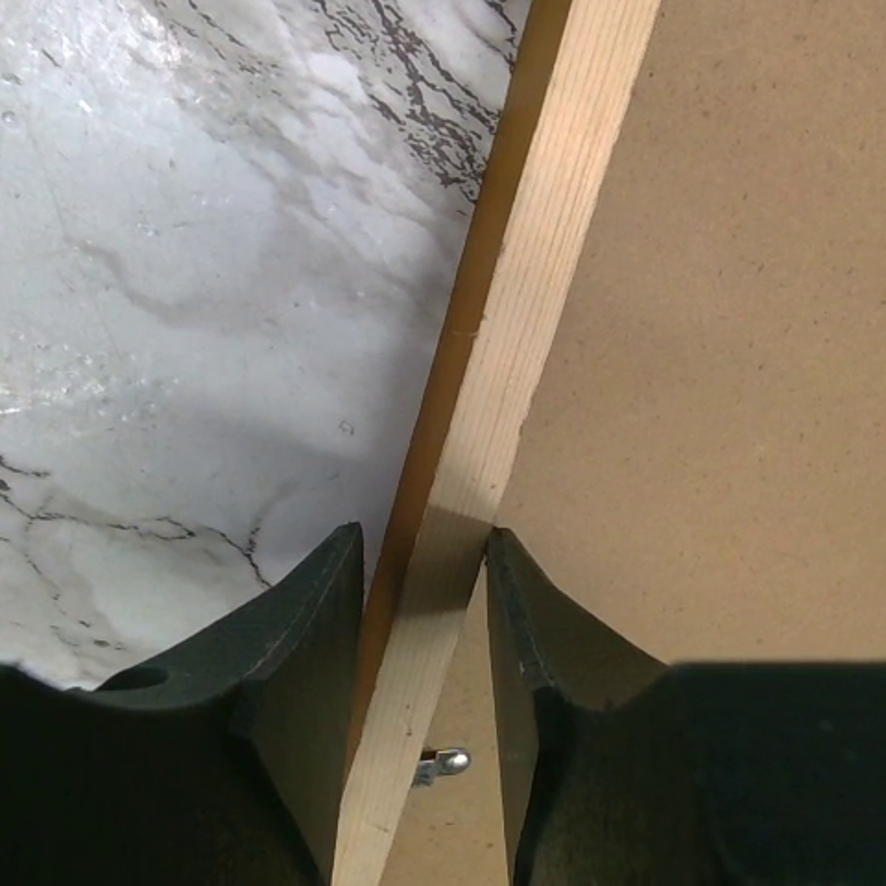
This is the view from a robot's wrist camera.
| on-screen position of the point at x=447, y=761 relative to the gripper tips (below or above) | below |
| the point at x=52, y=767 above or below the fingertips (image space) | below |
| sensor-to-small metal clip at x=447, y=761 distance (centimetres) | 17.3 |
